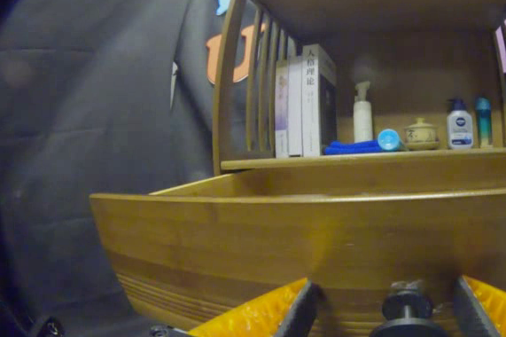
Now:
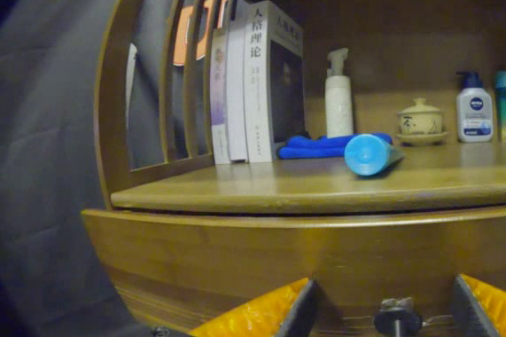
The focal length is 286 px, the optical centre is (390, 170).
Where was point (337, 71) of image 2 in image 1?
[362, 97]
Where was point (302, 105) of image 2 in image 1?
[335, 122]
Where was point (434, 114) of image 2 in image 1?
[430, 129]
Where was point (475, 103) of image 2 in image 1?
[459, 121]
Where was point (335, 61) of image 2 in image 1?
[360, 90]
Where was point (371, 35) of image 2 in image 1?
[387, 72]
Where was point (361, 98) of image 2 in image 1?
[378, 118]
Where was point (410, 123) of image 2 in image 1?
[413, 135]
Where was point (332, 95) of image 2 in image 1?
[358, 115]
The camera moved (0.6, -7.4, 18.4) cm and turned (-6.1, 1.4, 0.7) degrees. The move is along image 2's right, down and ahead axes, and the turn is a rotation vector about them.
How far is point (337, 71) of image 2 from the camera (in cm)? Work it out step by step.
In image 1: (362, 97)
Lens distortion: too large to triangulate
Depth by eye ≈ 46.5 cm
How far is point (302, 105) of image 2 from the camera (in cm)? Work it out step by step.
In image 1: (335, 122)
Lens distortion: too large to triangulate
Depth by eye ≈ 49.1 cm
